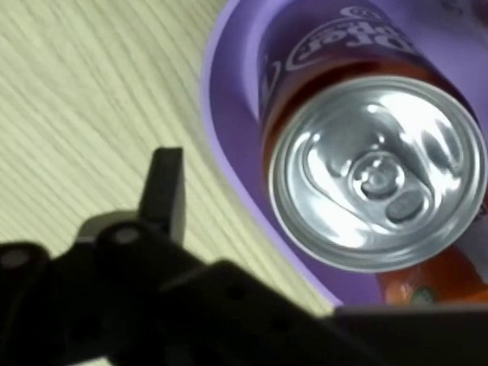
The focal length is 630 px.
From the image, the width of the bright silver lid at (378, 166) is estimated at 5.3 cm.
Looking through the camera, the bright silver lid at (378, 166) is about 14.9 cm away.
